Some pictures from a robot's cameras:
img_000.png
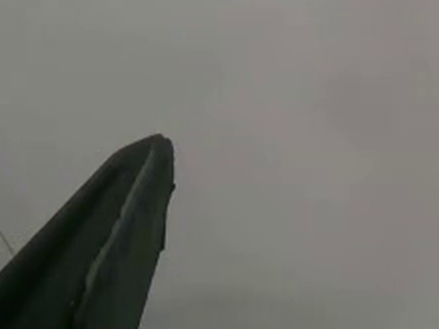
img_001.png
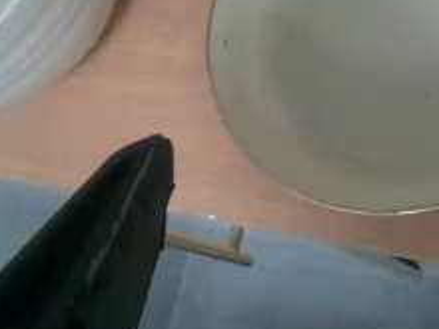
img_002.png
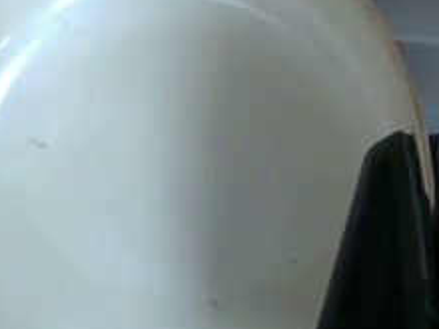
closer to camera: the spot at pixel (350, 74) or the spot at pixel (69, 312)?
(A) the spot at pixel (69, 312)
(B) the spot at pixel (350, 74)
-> B
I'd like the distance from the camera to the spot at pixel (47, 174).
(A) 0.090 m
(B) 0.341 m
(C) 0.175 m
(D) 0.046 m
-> C
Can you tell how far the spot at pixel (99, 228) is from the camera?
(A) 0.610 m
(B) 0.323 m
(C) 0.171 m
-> C
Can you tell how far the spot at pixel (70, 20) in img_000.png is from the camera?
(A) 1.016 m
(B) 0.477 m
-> B
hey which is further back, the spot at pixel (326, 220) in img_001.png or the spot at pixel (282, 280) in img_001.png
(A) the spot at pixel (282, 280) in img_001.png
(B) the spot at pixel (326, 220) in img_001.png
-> A
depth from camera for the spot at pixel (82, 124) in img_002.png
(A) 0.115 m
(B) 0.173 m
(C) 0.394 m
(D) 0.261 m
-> B
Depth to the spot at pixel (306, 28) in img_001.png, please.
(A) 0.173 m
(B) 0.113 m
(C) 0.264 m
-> C
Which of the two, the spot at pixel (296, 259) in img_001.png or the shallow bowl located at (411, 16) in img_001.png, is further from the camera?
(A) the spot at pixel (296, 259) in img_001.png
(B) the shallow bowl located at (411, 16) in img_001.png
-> A
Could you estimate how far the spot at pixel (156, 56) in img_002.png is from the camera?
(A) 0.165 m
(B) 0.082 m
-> A
